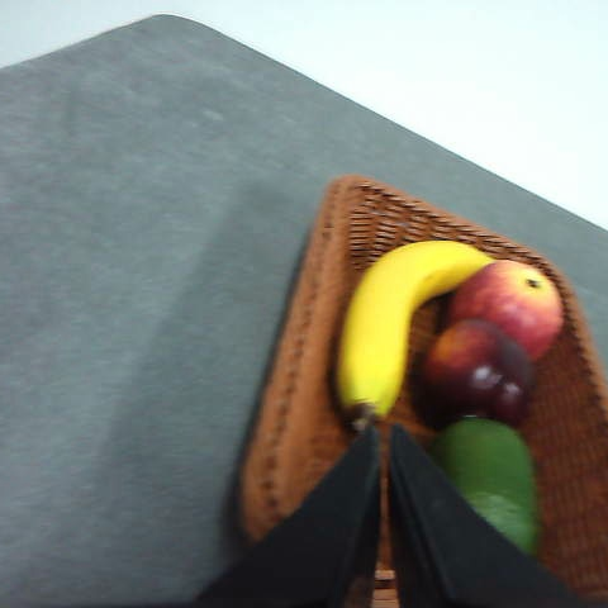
Measuring horizontal pixel position from the image's left edge, is the red fruit at pixel (508, 305) nearer to that edge than the banana at pixel (394, 310)? -> no
To list the banana at pixel (394, 310) after the red fruit at pixel (508, 305) when naming things across the image from one edge to the other, which edge, right or left, do you begin at? -> right
Would the right arm have the shorter reach to the dark purple fruit at pixel (479, 370), if arms stood at the photo's left and right edges? -> yes
